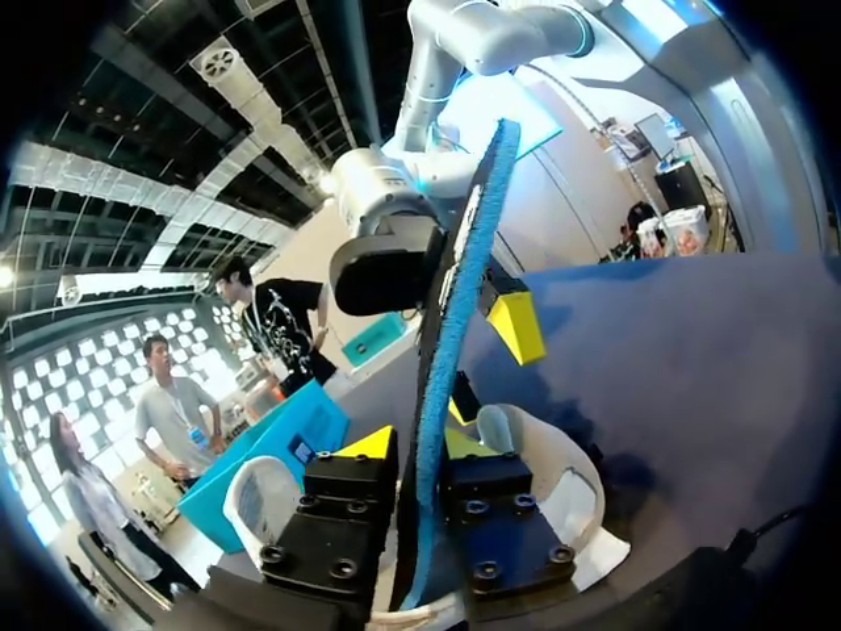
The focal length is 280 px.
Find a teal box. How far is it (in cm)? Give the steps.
Position in the image: (389, 327)
Endpoints: (348, 358), (402, 319)
Span in the image = √((402 - 348)² + (358 - 319)²) = 67 px
Real span ≈ 42.4 cm
Depth = focal length × real span / span in the image = 280 × 42.4 / 67 = 177.2 cm
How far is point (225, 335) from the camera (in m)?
6.226
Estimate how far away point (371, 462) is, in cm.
8.4
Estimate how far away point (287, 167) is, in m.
4.928
